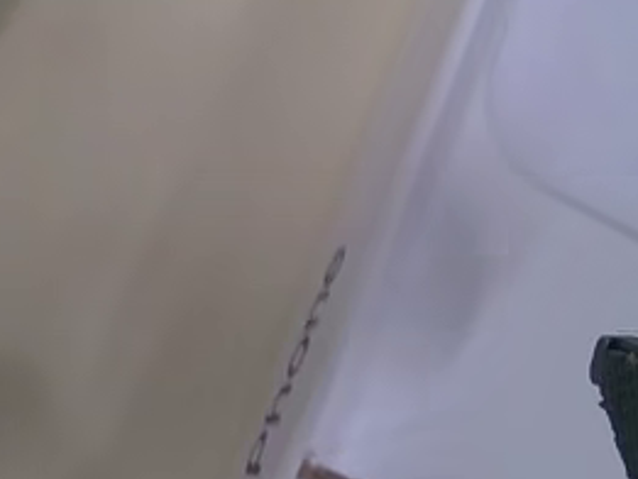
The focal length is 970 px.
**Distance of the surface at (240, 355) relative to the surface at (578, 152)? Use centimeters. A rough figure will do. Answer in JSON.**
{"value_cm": 5}

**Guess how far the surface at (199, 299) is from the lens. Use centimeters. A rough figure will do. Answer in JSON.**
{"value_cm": 12}

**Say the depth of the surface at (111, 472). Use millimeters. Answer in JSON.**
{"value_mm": 112}

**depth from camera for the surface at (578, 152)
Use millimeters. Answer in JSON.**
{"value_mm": 137}

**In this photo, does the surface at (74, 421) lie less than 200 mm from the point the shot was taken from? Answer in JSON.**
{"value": true}

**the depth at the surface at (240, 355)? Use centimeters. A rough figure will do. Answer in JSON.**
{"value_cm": 12}

